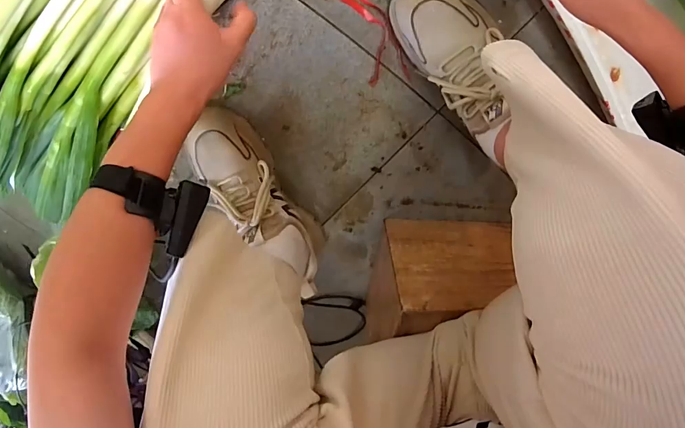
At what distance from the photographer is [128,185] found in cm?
30.7

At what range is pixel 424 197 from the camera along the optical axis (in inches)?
25.12

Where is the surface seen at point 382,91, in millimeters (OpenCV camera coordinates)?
(51, -156, 524)

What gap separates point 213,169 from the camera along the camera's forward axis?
526 mm

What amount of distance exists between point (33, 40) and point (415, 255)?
557 mm

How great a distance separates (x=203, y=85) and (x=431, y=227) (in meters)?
0.414

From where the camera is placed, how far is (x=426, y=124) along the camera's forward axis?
1.835 feet

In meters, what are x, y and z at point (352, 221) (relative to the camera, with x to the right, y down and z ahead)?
(0.016, 0.012, 0.655)

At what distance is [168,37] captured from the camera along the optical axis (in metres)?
0.329

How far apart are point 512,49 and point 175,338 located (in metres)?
0.353

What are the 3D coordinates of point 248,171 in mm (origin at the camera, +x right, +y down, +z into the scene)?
(-118, -53, 521)

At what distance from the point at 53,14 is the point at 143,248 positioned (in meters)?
0.269

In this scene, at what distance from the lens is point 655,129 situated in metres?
0.302

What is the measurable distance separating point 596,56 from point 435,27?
0.780 feet

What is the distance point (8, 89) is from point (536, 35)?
0.656 meters

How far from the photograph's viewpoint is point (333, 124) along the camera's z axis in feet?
1.804

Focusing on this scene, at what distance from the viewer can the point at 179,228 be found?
36.3cm

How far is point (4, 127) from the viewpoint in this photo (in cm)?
37.9
